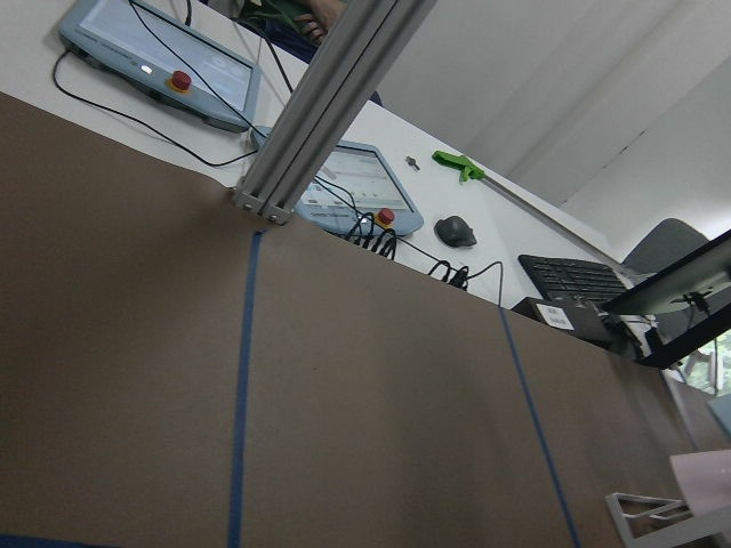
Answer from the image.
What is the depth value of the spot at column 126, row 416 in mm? 397 mm
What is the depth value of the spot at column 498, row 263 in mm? 1083 mm
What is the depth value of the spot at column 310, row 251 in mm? 638 mm
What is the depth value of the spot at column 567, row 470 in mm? 655 mm
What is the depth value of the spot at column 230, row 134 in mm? 874 mm
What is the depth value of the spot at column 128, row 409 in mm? 401 mm
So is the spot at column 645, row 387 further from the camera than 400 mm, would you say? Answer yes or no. yes
